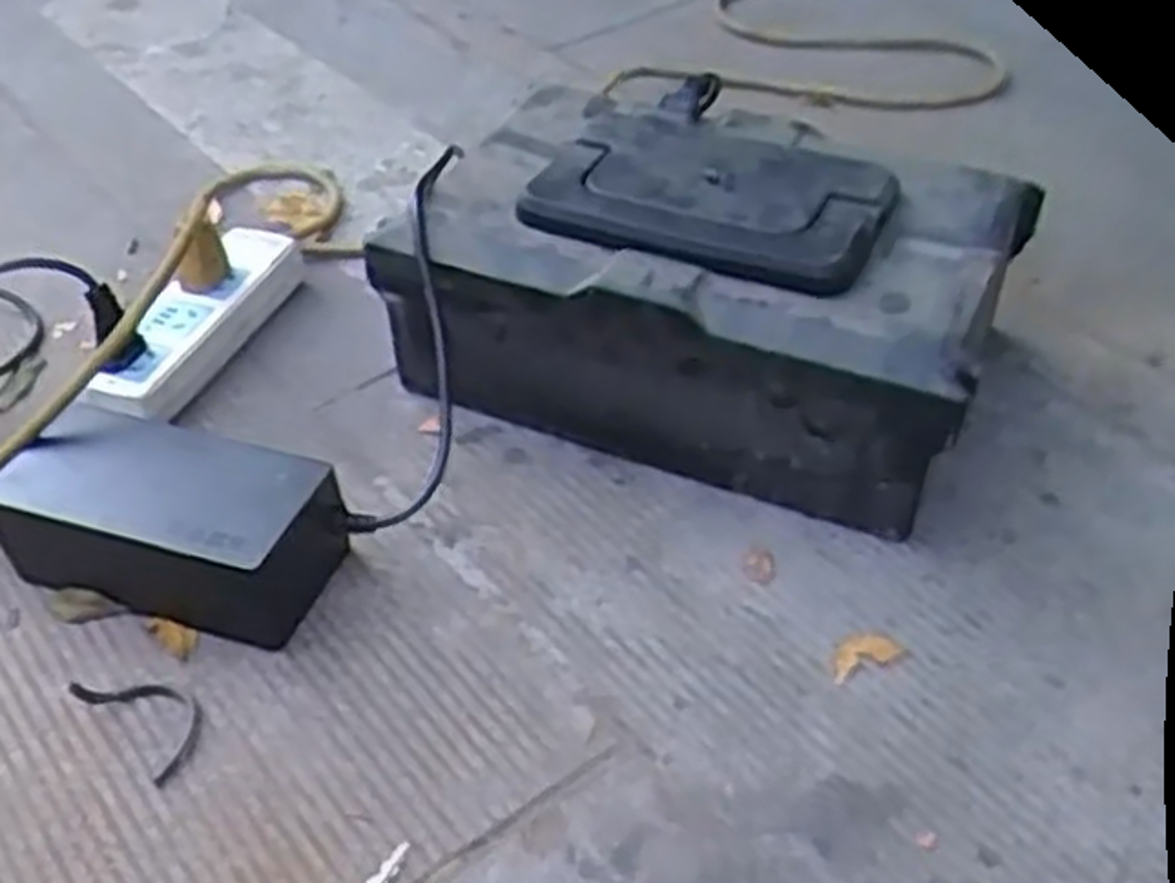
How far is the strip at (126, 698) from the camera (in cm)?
54.4
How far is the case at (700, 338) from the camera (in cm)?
69.9
